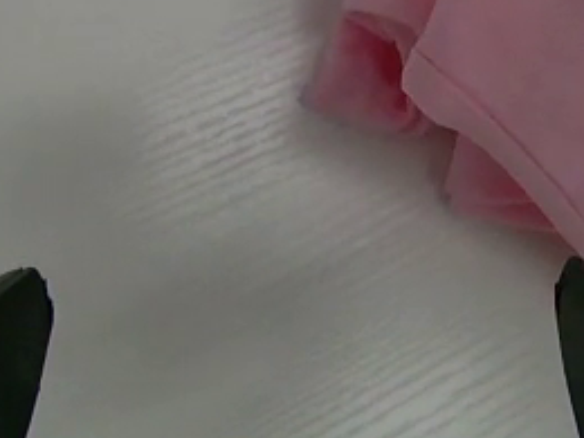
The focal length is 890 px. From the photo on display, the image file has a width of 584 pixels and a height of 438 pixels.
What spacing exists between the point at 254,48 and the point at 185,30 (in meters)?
0.02

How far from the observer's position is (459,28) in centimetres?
19.0

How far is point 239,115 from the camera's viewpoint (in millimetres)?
231

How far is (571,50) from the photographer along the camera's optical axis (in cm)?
19.1

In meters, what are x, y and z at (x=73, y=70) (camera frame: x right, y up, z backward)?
(-0.054, 0.037, -0.221)

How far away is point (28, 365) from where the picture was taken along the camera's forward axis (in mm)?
143

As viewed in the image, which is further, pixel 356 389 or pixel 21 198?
pixel 356 389

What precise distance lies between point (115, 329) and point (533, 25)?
12.5 cm

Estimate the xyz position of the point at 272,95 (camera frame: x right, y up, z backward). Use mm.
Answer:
(-5, 33, -233)

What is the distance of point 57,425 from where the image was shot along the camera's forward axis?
225 mm

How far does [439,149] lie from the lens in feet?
0.80

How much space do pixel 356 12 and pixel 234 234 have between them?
0.07 metres

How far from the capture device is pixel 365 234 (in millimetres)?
240

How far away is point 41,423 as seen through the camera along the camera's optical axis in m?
0.22

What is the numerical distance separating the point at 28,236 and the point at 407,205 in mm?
99

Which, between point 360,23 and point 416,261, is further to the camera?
point 416,261

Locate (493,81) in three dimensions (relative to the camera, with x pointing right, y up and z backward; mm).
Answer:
(45, 30, -194)

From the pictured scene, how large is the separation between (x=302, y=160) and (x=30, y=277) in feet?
0.34

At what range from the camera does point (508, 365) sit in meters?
0.25

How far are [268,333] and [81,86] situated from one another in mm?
79
